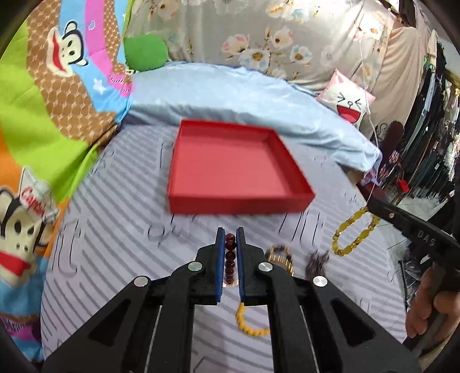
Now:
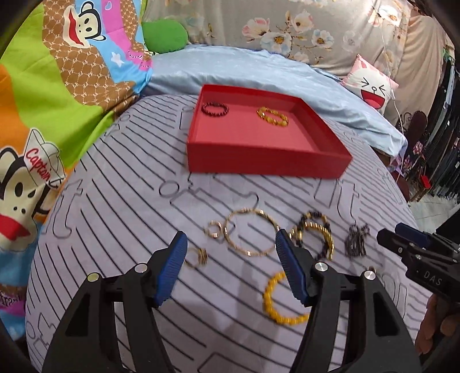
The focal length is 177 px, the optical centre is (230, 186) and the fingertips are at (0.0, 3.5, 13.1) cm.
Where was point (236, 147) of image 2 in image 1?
[210, 197]
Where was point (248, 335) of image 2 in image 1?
[226, 344]
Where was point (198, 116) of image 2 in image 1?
[177, 159]
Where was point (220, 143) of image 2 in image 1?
[197, 195]
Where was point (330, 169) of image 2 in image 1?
[296, 205]
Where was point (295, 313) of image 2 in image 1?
[264, 327]
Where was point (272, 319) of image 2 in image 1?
[245, 331]
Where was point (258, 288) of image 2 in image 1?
[231, 311]
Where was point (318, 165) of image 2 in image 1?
[282, 204]
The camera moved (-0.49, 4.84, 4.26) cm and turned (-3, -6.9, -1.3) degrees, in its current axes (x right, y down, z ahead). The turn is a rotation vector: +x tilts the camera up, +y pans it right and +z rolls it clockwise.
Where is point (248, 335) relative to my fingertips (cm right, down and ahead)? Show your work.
In image 1: (226, 344)
Lens distortion: too large to triangulate
Depth: about 11.4 cm
Right of the camera: about 1.6 cm
Down from the camera: about 13.2 cm
From the fingertips = (right, down, depth) - fingertips = (1.6, 13.2, 11.4) - (0.0, 3.5, 13.1) = (1.6, 9.7, -1.7) cm
Would closing now pinch that exact spot? no
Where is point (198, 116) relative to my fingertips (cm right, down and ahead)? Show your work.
In image 1: (177, 159)
Lens distortion: too large to triangulate
Depth: about 30.9 cm
Right of the camera: about -6.0 cm
Down from the camera: about -13.2 cm
From the fingertips = (right, down, depth) - fingertips = (-6.0, -13.2, 30.9) - (0.0, 3.5, 13.1) = (-6.0, -16.7, 17.8) cm
Would closing now pinch that exact spot? no
